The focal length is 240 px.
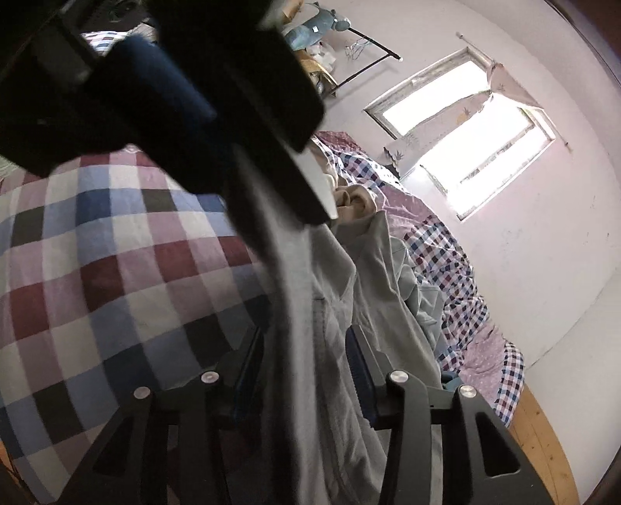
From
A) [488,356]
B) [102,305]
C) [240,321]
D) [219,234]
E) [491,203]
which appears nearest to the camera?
[102,305]

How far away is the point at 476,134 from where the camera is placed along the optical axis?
42.25 inches

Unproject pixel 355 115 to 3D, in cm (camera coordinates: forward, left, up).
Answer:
(129.0, -32.0, 99.6)

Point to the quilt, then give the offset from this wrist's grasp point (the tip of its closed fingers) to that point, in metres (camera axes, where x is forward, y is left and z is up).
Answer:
[458, 280], offset (0.711, -0.625, -0.008)

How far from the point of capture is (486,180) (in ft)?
3.689

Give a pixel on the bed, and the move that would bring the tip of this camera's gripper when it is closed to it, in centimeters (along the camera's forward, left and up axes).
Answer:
(117, 272), offset (-4.4, 8.8, 3.5)

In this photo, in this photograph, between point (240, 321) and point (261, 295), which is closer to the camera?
point (240, 321)

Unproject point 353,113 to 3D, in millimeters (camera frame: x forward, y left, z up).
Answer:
(1292, -308, 1010)

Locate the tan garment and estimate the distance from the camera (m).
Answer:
(353, 198), 0.289 m

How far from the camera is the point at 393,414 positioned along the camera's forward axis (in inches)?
2.44

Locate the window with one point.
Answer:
(466, 140)

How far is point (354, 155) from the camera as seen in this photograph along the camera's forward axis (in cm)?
93.0

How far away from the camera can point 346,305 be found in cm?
18.0

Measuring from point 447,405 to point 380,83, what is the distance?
1780 millimetres

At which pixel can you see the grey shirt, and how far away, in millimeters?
(373, 291), 236 millimeters

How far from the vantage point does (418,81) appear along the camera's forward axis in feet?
3.678

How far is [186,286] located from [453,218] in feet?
4.690

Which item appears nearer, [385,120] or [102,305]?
[102,305]

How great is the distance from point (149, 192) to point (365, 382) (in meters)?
0.155

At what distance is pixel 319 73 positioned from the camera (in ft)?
3.388

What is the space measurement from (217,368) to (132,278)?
5.9cm

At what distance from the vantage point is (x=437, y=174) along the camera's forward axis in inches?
49.12
